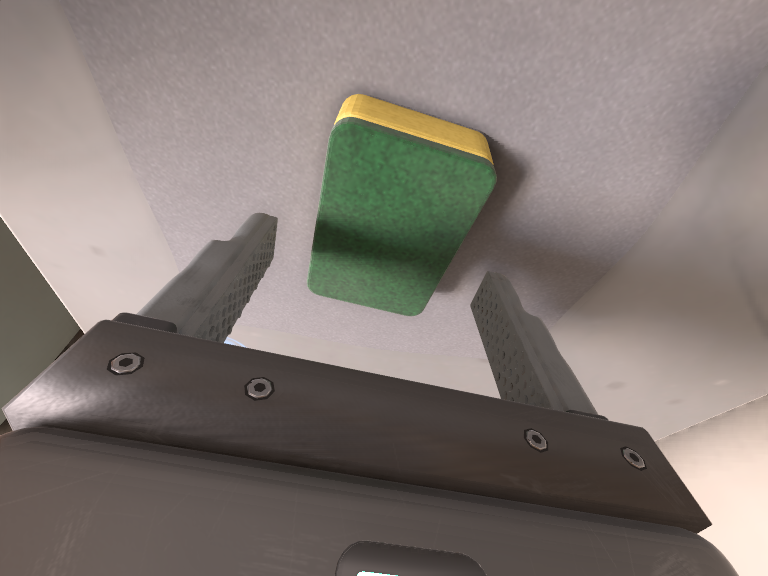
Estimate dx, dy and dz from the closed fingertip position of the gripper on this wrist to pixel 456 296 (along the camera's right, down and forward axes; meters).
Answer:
(0.048, 0.016, 0.074)

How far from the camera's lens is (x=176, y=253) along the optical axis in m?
0.217

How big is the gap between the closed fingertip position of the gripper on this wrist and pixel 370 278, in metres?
0.023

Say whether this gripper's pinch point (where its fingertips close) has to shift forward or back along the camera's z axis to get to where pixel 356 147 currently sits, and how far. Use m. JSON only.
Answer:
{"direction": "back", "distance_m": 0.027}

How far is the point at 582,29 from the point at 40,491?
17.5 cm

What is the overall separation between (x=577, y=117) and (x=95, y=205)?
0.249 metres

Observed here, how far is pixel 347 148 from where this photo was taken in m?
0.126

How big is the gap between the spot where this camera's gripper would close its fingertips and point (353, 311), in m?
0.099

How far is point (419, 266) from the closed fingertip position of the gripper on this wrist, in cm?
2.2

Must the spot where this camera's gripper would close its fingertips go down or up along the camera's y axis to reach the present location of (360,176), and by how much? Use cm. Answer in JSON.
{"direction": "up", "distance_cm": 3.2}

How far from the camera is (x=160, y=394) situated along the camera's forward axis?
0.052 m

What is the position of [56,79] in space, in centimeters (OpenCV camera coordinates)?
(-13.9, -8.9, 14.8)

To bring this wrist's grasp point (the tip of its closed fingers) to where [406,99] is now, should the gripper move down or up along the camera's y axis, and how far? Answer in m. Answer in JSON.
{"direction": "up", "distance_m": 0.066}

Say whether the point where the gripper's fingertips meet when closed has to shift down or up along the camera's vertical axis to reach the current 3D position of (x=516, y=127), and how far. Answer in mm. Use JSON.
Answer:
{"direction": "up", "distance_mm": 57}

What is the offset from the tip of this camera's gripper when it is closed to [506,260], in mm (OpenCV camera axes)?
(72, -5, 48)

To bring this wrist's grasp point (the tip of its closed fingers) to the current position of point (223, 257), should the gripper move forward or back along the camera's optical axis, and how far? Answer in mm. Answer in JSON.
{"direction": "back", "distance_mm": 46}

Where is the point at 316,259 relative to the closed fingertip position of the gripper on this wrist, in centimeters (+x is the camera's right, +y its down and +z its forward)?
(-3.1, -0.3, 1.5)

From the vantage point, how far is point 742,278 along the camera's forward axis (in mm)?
198

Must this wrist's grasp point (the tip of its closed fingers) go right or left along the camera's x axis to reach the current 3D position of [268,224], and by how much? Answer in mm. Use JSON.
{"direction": "left", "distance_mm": 43}

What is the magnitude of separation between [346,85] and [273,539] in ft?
0.488
